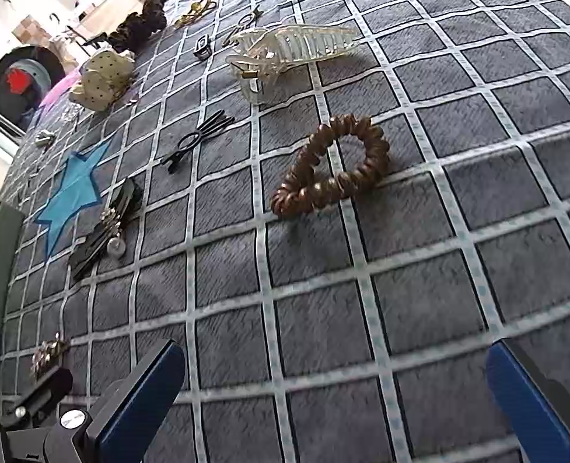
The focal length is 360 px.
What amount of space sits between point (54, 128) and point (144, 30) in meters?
0.19

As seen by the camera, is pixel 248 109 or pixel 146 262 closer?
pixel 146 262

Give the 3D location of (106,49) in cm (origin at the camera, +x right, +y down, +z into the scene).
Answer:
(-20.2, -19.7, 32.2)

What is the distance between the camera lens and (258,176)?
7.39 inches

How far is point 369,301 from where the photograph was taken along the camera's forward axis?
133 mm

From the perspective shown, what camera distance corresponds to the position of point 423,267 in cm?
12.9

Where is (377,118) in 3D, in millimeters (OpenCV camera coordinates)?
(46, -58, 173)

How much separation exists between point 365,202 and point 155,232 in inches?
4.97

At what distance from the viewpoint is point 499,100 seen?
146 mm

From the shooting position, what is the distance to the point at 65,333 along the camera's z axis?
21.0 cm

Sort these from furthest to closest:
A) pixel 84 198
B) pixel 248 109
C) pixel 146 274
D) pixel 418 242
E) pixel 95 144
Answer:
pixel 95 144 > pixel 84 198 > pixel 248 109 > pixel 146 274 > pixel 418 242

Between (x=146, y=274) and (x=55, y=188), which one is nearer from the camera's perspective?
(x=146, y=274)

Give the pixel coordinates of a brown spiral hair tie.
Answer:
(332, 175)

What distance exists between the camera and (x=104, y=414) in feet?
0.24

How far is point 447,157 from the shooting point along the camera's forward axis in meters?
0.14

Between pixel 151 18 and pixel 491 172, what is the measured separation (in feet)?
1.43

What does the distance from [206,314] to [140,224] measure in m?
0.09

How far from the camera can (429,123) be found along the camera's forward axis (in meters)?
0.16
